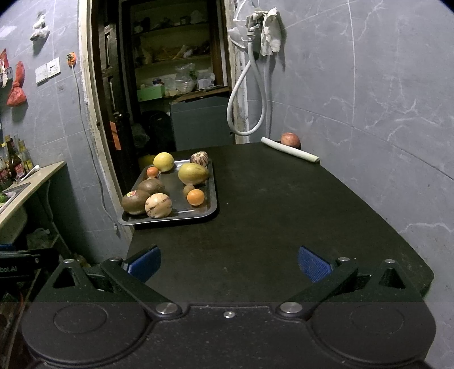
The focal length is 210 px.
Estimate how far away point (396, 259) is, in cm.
25.0
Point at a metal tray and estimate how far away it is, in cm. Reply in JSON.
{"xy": [211, 211], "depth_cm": 38.7}
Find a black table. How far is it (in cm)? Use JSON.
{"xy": [283, 204], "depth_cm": 41.4}
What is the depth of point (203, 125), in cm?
132.1
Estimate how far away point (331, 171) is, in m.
0.52
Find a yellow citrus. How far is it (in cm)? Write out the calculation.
Location: (164, 161)
Edge pixels: (158, 153), (169, 171)
Apparent size = sqrt((169 - 158)**2 + (171 - 153)**2) = 21 px
Physical size ~ 5.9 cm
Distance from the camera = focal length * physical size / apparent size = 210 * 5.9 / 21 = 59.0 cm
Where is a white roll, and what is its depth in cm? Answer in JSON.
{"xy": [289, 150], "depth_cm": 63.7}
